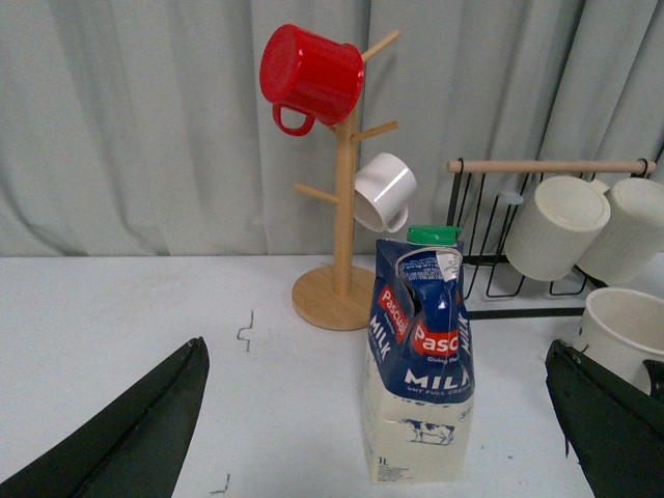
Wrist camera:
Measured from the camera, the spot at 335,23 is forty-three centimetres away.
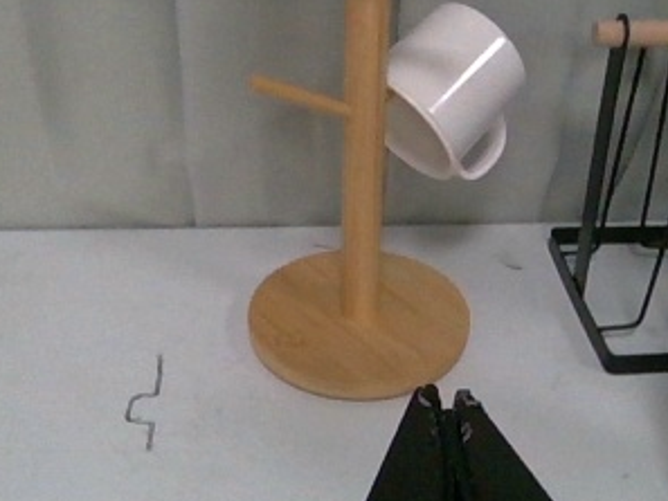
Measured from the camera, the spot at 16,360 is fifty centimetres away.
